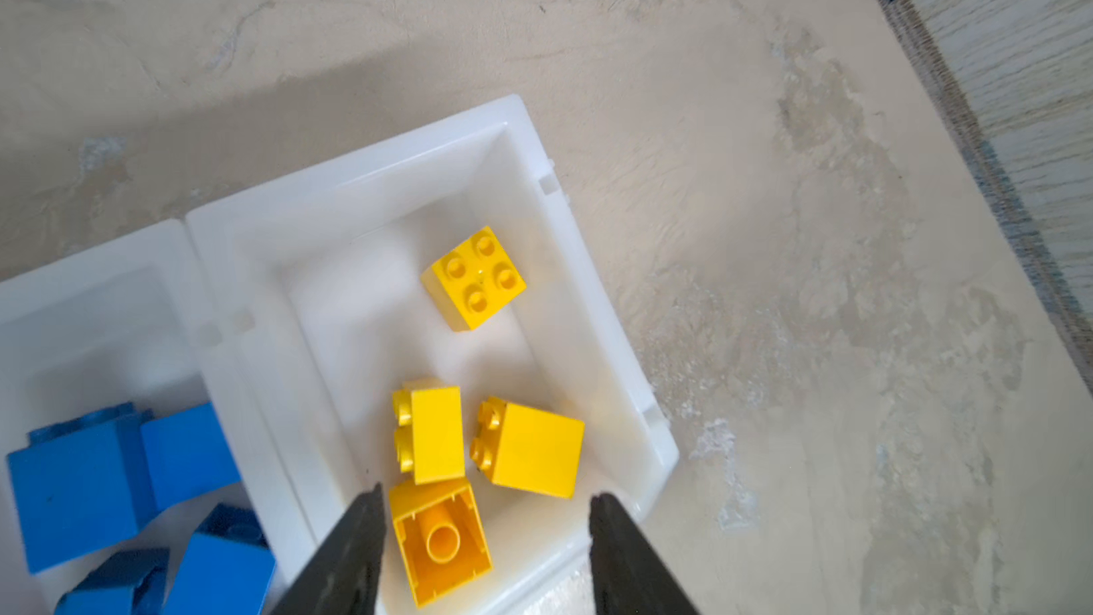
Which side of the small yellow lego located at (434,512) is the inner side, facing the blue brick located at (188,453), in the image, left or right?
Answer: left
To centre the blue brick located at (188,453) by trimming the frame, which side should I trim, left or right?
Answer: right
